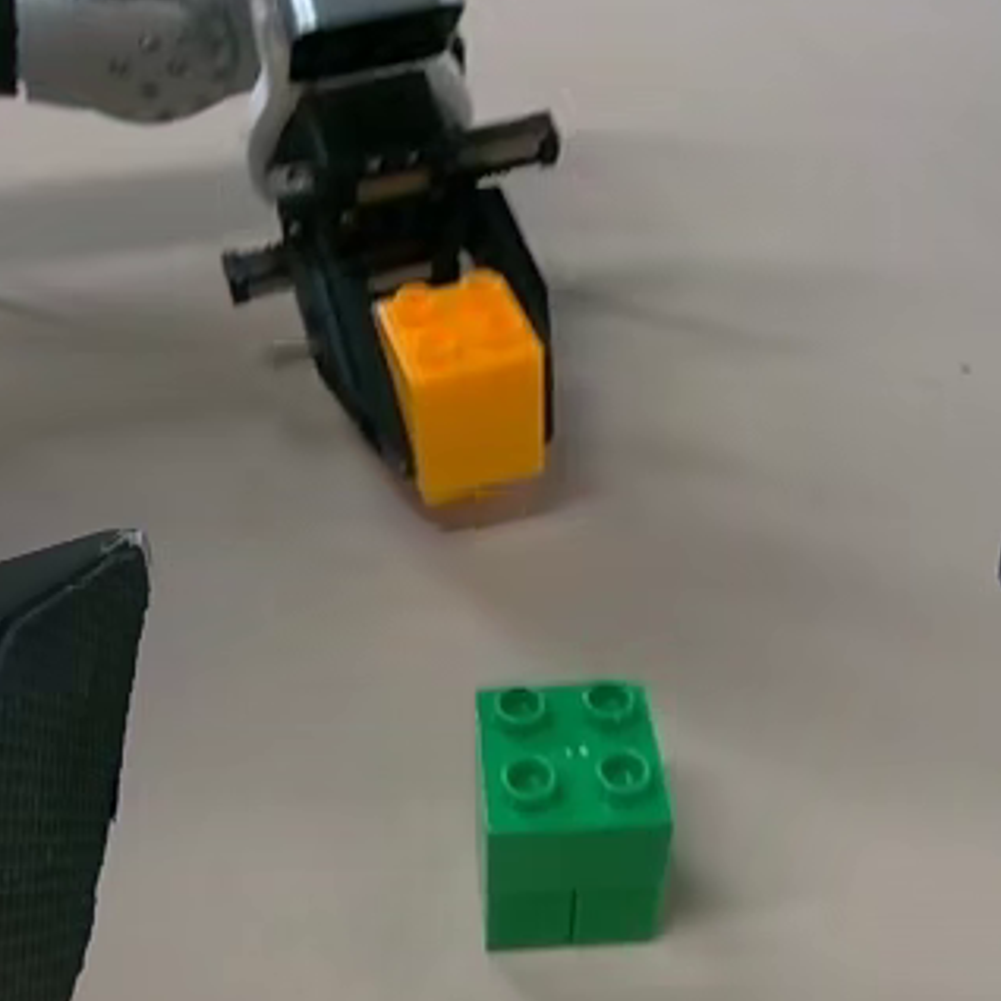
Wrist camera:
I'm trying to figure out if the green cube at pixel [577, 801] or the yellow-orange cube at pixel [464, 354] is closer to the camera. Which? Answer in a sentence.
The green cube is closest.

Estimate the physical length of the yellow-orange cube at pixel [464, 354] from the picture. (in millimetres) No need to be exact. Tell me briefly.
50 mm, roughly.

need width of the yellow-orange cube at pixel [464, 354]
(in millimetres) No need to be exact. Tell me briefly.
Best guess: 33 mm.

open gripper how much for the green cube at pixel [577, 801]? (in millimetres) No need to be exact. Answer in a sentence.
My estimate is 30 mm.

Tell me how long the green cube at pixel [577, 801] is, end to end. (in millimetres) No need to be exact. Tell me briefly.
About 46 mm, I think.

